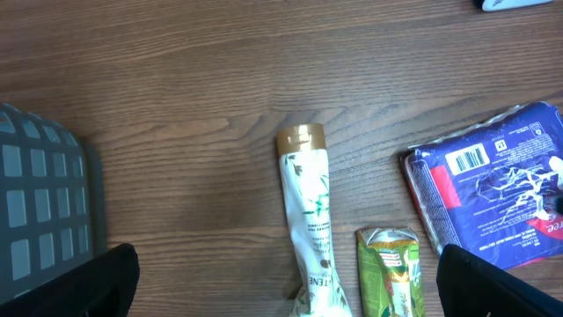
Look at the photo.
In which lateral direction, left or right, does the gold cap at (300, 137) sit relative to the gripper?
Right
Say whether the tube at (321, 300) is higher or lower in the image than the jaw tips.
Lower
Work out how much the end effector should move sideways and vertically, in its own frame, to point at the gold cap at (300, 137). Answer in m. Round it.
Right: 0.02 m; down: 0.03 m
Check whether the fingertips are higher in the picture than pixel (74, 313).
Yes
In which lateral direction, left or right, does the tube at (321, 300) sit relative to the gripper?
Right
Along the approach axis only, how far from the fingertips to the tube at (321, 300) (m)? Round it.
0.10 m
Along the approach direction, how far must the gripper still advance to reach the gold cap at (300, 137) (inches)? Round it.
7 in
